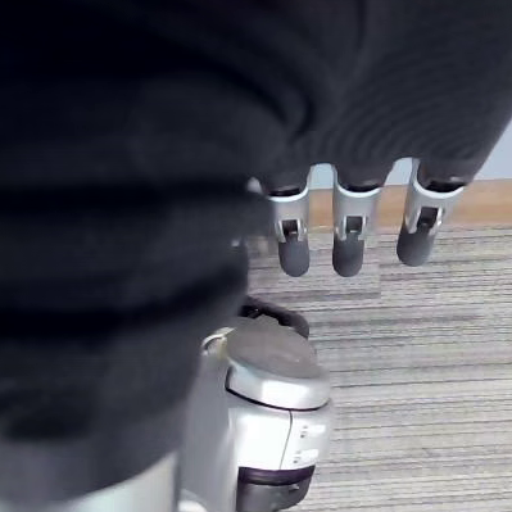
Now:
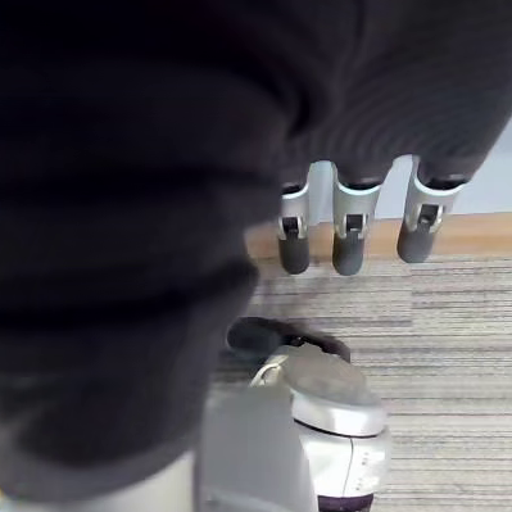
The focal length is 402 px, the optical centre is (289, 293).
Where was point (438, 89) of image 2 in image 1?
on the gripper
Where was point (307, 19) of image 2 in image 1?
on the gripper
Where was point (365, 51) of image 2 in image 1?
on the gripper
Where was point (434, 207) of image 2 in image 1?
on the gripper
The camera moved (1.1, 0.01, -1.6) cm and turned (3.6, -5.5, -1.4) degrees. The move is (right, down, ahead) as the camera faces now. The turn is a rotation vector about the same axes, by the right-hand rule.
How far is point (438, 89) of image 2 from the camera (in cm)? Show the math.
Match in image 1: it moves with the camera, so can't triangulate
Depth: about 7.5 cm
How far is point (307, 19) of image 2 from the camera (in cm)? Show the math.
Match in image 1: it moves with the camera, so can't triangulate
Depth: about 5.6 cm
